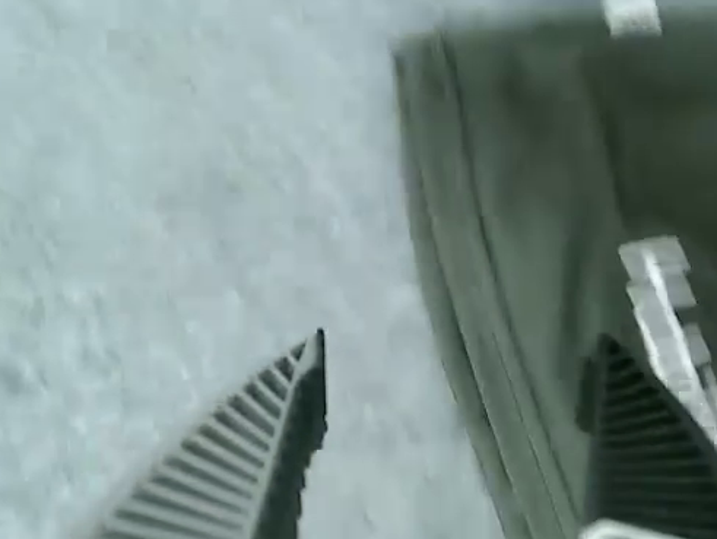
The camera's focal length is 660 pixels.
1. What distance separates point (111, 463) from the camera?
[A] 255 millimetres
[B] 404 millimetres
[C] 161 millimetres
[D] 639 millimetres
A
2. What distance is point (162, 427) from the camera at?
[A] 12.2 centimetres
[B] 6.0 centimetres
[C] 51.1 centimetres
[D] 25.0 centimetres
D
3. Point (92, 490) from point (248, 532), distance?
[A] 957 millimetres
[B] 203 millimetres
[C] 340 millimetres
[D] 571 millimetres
B
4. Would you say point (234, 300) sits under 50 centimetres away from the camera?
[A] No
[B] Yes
B
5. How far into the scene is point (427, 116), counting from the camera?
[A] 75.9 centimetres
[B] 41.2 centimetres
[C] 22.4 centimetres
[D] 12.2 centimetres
C
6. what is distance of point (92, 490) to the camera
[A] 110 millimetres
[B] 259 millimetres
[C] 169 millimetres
B
